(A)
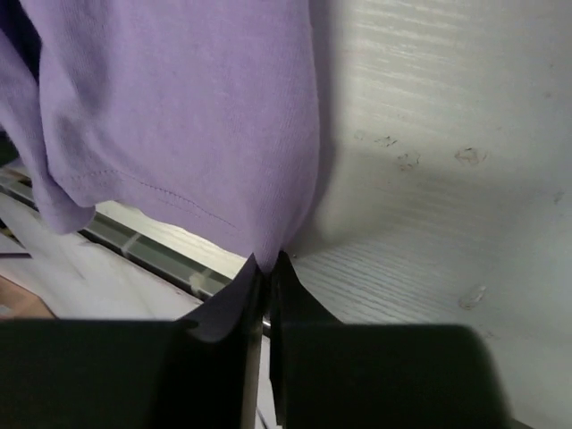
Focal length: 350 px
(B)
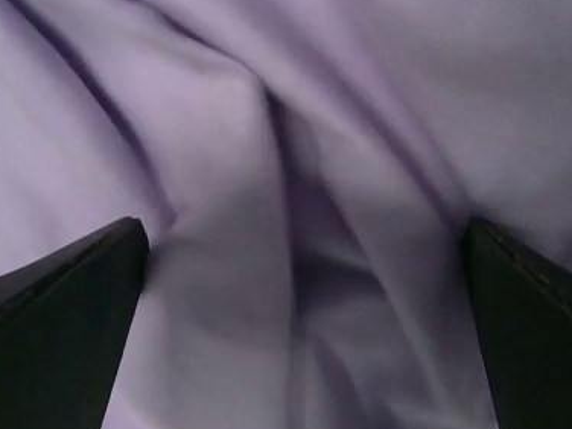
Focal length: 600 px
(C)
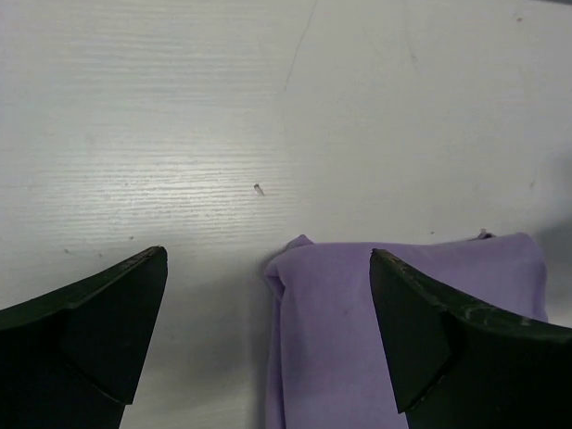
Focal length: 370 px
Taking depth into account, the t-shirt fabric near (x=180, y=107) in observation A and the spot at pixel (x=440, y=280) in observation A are 0.11 m apart.
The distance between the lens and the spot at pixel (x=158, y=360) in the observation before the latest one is 0.15 m.
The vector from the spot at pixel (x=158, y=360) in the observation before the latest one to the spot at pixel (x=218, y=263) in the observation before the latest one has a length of 0.03 m.
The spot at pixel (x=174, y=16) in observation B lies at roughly 0.14 m from the camera.
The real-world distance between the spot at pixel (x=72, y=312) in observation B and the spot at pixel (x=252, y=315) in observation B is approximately 0.05 m.
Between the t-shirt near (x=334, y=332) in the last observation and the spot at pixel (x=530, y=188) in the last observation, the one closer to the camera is the t-shirt near (x=334, y=332) in the last observation.
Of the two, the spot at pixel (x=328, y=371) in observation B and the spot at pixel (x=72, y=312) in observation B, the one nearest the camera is the spot at pixel (x=72, y=312) in observation B.
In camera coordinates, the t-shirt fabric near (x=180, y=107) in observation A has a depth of 0.12 m.
